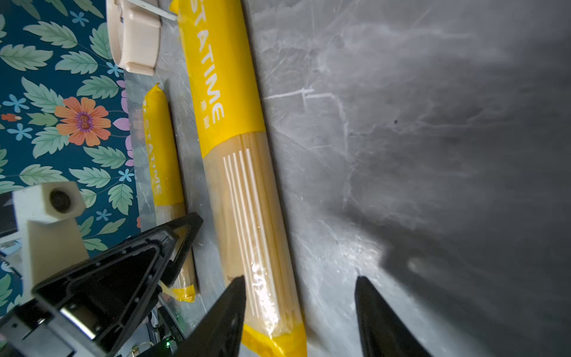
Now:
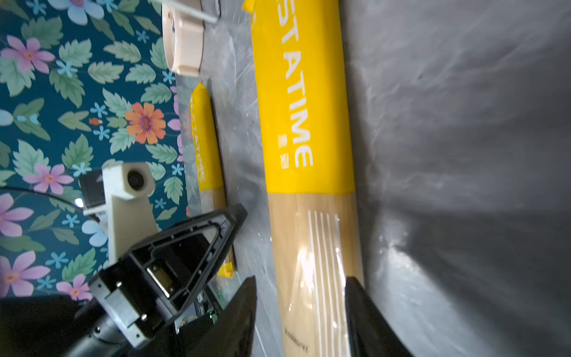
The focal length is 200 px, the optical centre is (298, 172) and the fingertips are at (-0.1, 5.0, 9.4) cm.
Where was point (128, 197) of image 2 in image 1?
[51, 220]
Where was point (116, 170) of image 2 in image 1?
[33, 190]
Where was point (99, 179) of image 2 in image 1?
[8, 203]
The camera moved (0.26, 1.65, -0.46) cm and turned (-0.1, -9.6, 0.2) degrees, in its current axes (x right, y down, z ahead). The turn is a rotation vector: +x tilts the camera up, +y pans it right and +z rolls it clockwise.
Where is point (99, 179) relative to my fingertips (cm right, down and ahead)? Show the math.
Match in image 1: (8, 203)
Lens distortion: small
With the camera's turn undone = (8, 203) rotated by (0.1, 9.6, -0.2) degrees = (92, 198)
Shift in y = 198 - 179 = 19 px
Pixels from centre = 198 - 172 = 26 px
Depth = (focal length * move down - pixels from centre * move ahead) / shift = (200 * 1.65 - 26 * (-0.46)) / 19 = (330 - (-11.96)) / 19 = 341.96 / 19 = 18.0 cm
Right of the camera = (x - centre x) * depth / focal length = (99 - 298) * 18.0 / 200 = -17.9 cm
Down from the camera = (y - centre y) * depth / focal length = (179 - 172) * 18.0 / 200 = 0.6 cm
From the fingertips = (right, down, depth) - fingertips = (-17.9, 0.6, 18.0) - (-0.1, 5.0, 9.4) = (-17.8, -4.4, 8.6) cm
Between the fingers? no
